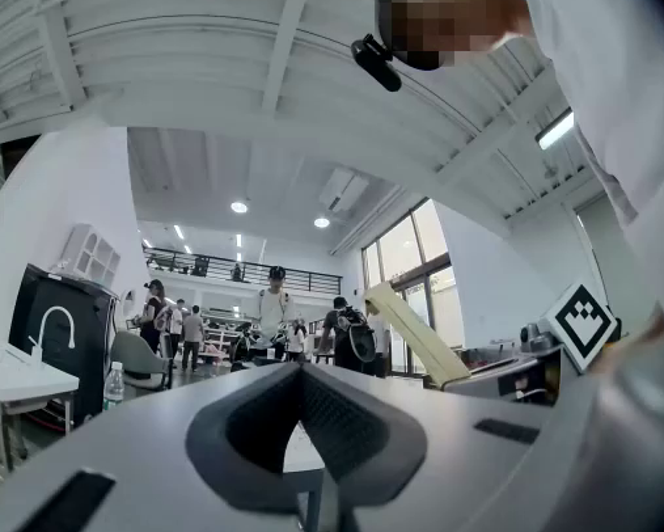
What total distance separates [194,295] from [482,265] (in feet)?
23.68

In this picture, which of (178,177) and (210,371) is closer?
(210,371)

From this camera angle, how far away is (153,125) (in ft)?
3.20

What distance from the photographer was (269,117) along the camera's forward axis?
125.9cm

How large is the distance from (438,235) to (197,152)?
21.888 ft

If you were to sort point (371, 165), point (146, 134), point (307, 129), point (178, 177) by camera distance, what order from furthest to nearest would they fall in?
point (178, 177) > point (146, 134) > point (371, 165) > point (307, 129)

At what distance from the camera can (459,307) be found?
3.96m

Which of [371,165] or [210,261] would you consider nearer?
[371,165]

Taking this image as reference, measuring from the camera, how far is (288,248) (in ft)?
23.08

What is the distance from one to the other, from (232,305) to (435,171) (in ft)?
19.54

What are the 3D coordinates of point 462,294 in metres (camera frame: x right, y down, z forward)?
(2.543, 0.522, 3.557)

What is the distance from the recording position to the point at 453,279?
4.22 metres

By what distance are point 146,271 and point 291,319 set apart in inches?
150.27

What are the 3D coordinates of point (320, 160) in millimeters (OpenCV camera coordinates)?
(-252, -2827, 4953)

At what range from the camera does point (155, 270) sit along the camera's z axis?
4.61 metres

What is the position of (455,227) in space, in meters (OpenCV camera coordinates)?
(2.595, -0.807, 3.902)

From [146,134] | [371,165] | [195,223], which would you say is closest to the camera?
[371,165]

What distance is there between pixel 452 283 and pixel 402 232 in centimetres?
219.9

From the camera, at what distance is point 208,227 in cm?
567.6

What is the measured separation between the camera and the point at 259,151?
4549 mm

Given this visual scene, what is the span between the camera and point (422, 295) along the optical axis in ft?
16.16

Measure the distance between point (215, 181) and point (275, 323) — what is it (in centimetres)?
537.9

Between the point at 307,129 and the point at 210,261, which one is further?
the point at 210,261
